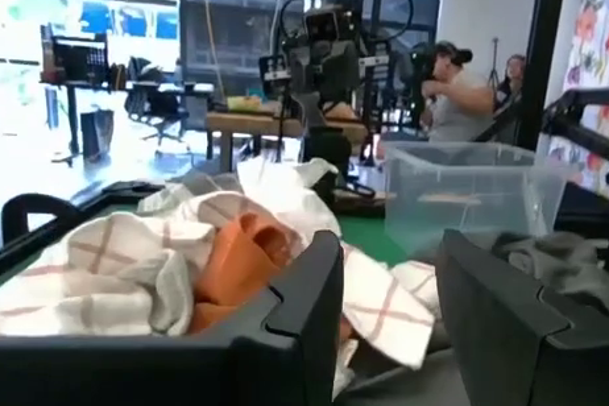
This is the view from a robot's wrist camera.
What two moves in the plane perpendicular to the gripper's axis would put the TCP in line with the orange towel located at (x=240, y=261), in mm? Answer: Move 100 mm to the left and 130 mm down.
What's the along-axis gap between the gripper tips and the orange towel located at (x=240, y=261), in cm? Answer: 21.4 cm more.
